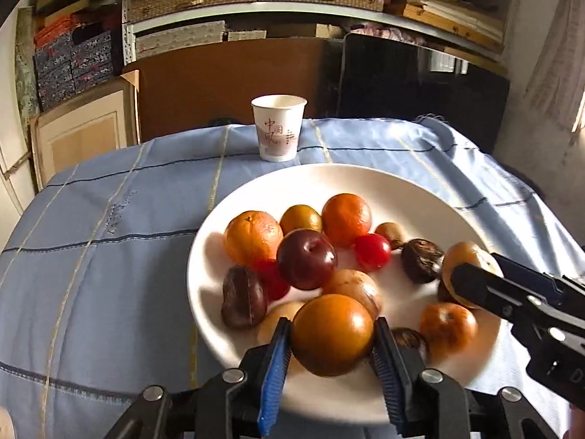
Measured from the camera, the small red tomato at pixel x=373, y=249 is 0.215 meters away.
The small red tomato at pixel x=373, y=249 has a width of 0.030 meters.
